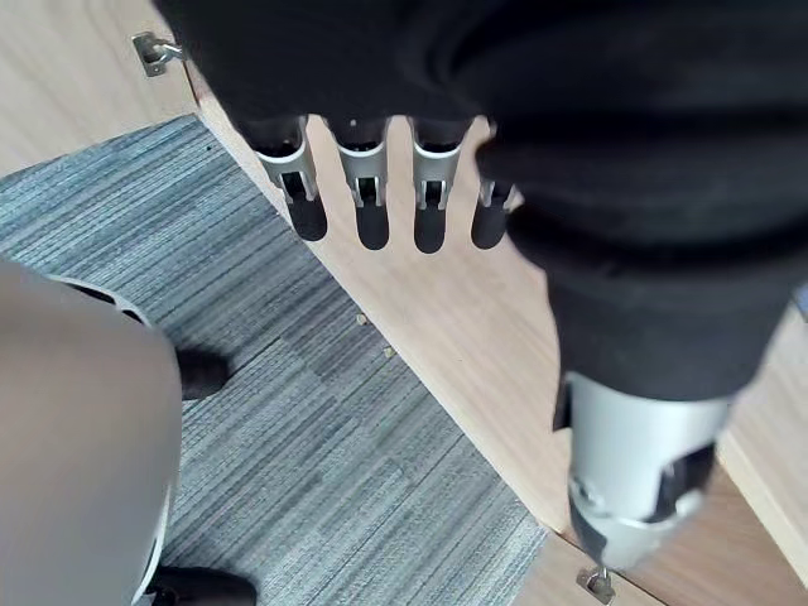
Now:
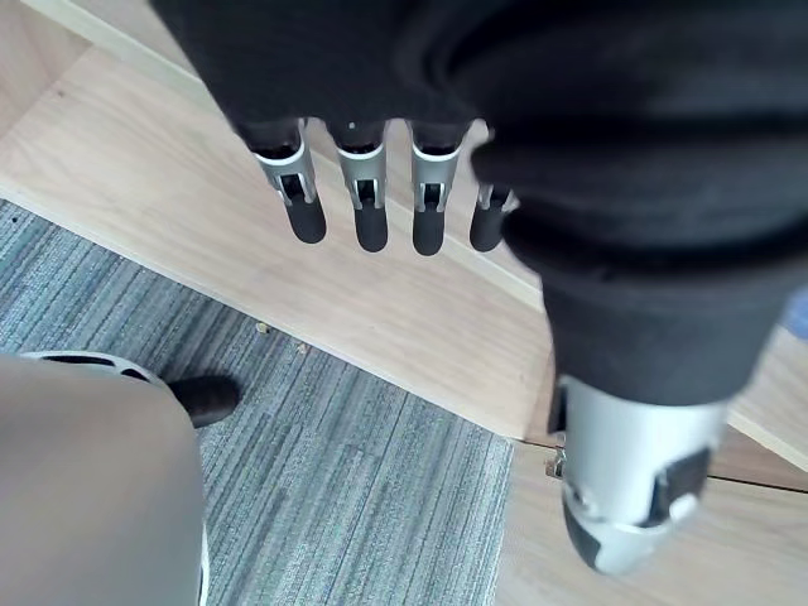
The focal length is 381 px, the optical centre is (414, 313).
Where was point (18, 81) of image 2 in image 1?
hidden
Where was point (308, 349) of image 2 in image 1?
[392, 354]
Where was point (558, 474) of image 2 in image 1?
[590, 587]
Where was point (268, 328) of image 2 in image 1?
[366, 322]
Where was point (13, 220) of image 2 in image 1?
[208, 150]
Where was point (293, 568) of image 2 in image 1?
[299, 551]
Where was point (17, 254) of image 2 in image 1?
[199, 179]
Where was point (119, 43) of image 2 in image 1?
hidden
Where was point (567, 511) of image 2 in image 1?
on the gripper
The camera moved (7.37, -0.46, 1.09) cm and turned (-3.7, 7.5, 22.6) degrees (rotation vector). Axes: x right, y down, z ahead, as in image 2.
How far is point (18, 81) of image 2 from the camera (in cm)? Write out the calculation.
Match in image 1: hidden, so can't triangulate
Depth ≈ 41.4 cm
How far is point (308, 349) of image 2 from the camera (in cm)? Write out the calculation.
Match in image 1: (392, 354)
Lens distortion: small
Without the rotation = (392, 354) rotated by (3.7, -7.5, -22.6) degrees = (356, 345)
Disparity in x = 356 − 308 = 48 px
Pixels from centre = 356 − 414 = -58 px
Depth = (focal length × move right − pixels from centre × move ahead) ÷ disparity = (381 × 7.37 − (-58) × 1.09) ÷ 48 = (2807.97 − (-63.22)) ÷ 48 = 2871.19 ÷ 48 = 59.8 cm
